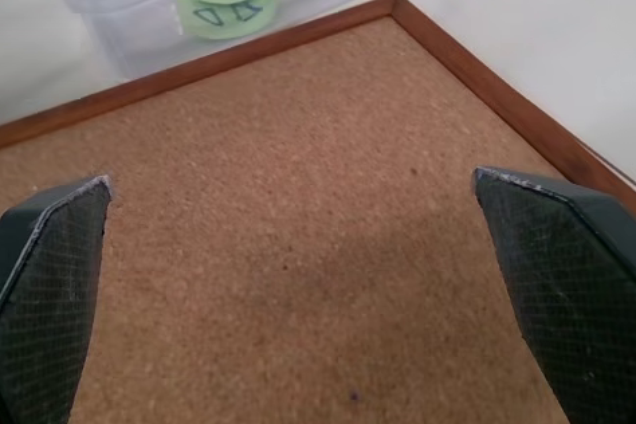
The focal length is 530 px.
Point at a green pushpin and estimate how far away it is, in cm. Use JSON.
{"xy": [212, 22], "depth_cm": 36.0}
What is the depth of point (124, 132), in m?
0.29
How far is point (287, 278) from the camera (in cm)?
21.3
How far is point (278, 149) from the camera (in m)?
0.26
